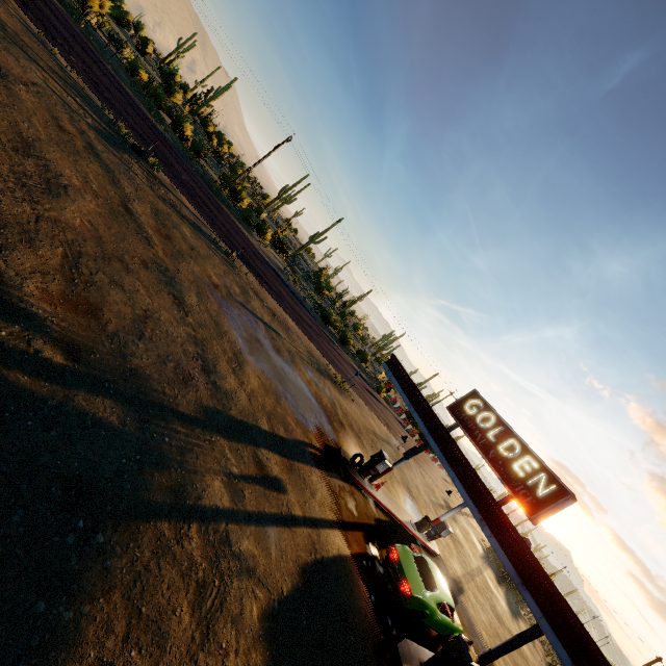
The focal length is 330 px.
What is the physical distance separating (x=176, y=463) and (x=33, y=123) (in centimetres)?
1111

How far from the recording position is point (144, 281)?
9922mm

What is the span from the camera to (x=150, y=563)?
16.7 feet

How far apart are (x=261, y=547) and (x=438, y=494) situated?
101 feet

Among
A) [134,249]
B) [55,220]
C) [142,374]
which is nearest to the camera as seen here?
[142,374]

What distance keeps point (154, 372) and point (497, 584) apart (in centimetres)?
3947

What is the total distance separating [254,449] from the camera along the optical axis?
31.2ft

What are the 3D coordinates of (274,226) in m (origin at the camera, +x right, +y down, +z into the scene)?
(-9.76, -17.71, 55.28)

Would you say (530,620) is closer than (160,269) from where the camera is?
No

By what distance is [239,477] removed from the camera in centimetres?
819

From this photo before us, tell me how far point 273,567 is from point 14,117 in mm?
13590

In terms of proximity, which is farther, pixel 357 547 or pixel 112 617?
pixel 357 547

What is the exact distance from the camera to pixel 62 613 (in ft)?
12.8

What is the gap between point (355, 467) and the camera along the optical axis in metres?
16.0

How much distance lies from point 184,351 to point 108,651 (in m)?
6.57

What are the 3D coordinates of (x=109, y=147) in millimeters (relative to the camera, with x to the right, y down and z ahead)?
(-9322, -7757, 13906)

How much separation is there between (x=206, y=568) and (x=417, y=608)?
28.5 ft

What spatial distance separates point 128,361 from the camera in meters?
7.36

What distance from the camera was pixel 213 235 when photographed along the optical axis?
1923 cm

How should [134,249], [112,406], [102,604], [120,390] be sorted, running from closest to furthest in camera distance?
[102,604]
[112,406]
[120,390]
[134,249]

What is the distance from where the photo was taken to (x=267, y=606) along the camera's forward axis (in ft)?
21.6

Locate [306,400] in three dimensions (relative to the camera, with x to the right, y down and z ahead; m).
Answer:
(-1.29, 3.28, 16.25)

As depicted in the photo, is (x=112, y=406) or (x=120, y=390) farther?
(x=120, y=390)
